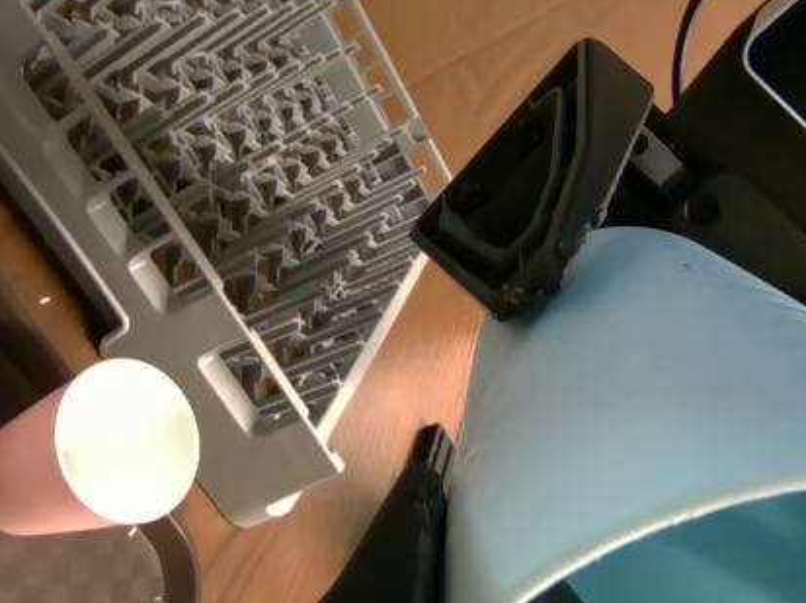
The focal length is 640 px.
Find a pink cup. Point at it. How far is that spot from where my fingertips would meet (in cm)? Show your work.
Where the fingertips would meet: at (435, 495), depth ≈ 9.5 cm
Pink cup: at (88, 465), depth ≈ 27.1 cm
Ahead = object depth - fingertip depth = 27.1 - 9.5 = 17.6 cm
Right of the fingertips ≈ -15.1 cm
Down from the fingertips ≈ 5.0 cm
Straight-line distance = √(ahead² + right² + down²) = √(17.6² + (-15.1)² + 5.0²) = 23.7 cm
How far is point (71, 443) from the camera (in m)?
0.267
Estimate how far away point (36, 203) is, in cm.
35.7
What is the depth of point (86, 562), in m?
0.338
